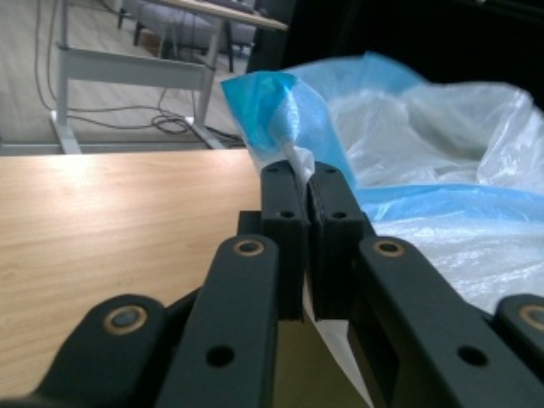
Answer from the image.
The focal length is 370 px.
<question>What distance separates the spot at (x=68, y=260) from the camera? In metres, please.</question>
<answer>About 0.330 metres</answer>
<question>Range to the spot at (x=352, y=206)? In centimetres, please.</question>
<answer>About 9.0 centimetres</answer>
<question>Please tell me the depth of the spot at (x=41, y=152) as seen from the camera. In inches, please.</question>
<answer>About 61.4 inches</answer>
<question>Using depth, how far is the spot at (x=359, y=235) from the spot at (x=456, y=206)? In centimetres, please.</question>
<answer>About 8.4 centimetres</answer>
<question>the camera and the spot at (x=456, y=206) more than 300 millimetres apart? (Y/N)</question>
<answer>N</answer>
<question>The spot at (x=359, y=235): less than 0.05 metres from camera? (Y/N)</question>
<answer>N</answer>
